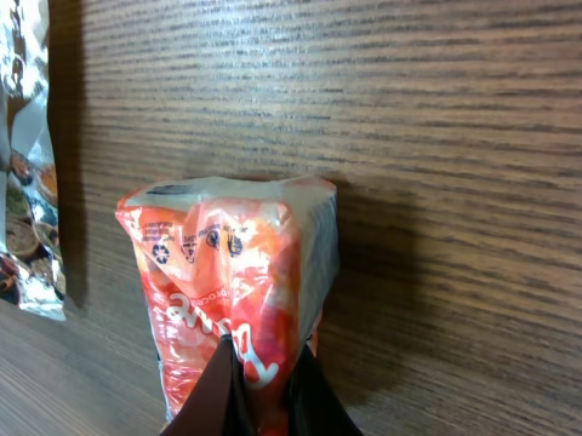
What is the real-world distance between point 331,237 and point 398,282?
1.9 cm

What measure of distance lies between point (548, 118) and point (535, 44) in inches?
0.49

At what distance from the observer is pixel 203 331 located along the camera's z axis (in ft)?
0.299

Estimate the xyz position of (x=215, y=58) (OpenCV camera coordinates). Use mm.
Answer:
(-19, -39, 96)

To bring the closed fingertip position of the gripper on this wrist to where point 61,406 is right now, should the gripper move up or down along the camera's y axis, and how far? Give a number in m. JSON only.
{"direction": "down", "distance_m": 0.071}

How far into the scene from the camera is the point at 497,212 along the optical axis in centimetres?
7.7

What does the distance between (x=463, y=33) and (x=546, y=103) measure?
1.8 cm

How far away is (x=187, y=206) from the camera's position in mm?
82

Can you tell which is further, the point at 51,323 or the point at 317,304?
the point at 51,323

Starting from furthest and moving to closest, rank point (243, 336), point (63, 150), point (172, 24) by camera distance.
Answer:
point (63, 150)
point (172, 24)
point (243, 336)

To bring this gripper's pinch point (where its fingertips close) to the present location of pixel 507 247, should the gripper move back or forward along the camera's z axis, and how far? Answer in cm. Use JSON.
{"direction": "back", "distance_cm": 1.7}

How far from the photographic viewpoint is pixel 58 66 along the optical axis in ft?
0.408

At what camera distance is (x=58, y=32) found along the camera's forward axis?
0.394ft

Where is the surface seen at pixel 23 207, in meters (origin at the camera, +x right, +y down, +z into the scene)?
(-0.101, -0.004, 0.141)

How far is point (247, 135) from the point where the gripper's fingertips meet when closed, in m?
0.056

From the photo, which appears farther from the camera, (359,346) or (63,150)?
(63,150)

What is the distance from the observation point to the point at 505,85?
0.230 feet

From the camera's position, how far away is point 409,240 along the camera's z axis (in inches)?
3.41

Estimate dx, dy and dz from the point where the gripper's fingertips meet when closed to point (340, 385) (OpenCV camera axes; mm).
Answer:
(19, 11, 14)

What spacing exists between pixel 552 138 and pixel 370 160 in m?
0.032

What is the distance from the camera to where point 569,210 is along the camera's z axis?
0.071m

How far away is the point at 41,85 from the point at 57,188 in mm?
44

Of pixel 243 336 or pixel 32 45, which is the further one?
pixel 32 45

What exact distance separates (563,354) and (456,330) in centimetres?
1.9

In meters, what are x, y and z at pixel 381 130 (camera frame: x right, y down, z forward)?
(0.019, -0.018, 0.082)

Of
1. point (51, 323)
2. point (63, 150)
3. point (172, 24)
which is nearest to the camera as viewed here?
point (172, 24)

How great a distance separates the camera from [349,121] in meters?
0.085
